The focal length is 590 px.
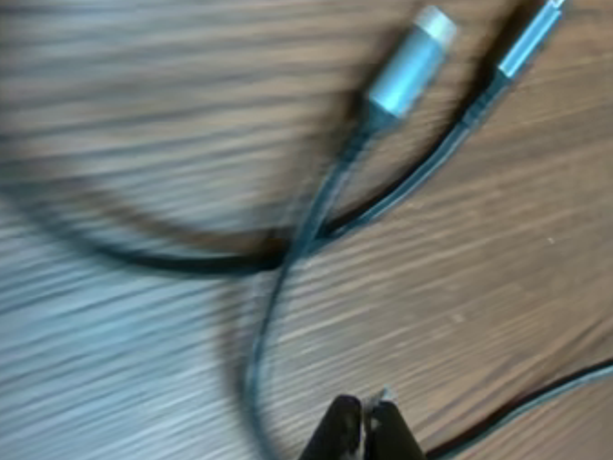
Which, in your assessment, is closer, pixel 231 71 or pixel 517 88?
pixel 231 71

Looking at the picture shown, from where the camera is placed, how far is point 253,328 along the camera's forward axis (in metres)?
0.155

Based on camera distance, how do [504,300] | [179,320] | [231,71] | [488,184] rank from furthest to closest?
[504,300] > [488,184] > [179,320] > [231,71]

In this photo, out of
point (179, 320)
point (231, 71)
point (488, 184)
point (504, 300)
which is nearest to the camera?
point (231, 71)

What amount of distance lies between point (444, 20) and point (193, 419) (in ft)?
0.391

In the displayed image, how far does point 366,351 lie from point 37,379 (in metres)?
0.088

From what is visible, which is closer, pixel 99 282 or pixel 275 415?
pixel 99 282

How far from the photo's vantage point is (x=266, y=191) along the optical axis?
5.49 inches

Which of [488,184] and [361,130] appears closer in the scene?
[361,130]

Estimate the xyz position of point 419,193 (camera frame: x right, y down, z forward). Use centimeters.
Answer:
(3.1, -1.0, 16.1)

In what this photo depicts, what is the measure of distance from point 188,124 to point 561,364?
187 mm

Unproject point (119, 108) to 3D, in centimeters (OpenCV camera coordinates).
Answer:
(-3.6, -2.3, 11.7)

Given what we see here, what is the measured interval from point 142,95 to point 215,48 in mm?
17

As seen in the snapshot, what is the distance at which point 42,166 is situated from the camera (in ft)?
0.380

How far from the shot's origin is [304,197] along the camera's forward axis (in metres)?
0.145

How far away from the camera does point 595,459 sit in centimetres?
29.3

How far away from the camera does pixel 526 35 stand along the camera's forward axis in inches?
5.81

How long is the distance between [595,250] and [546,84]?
0.261 feet

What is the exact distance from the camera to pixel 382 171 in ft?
0.499

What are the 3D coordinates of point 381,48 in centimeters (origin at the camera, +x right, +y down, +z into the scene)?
(1.8, -4.3, 13.6)

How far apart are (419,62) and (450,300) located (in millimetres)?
83

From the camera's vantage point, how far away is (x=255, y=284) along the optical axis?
14.9 centimetres

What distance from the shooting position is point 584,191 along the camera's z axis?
195 millimetres
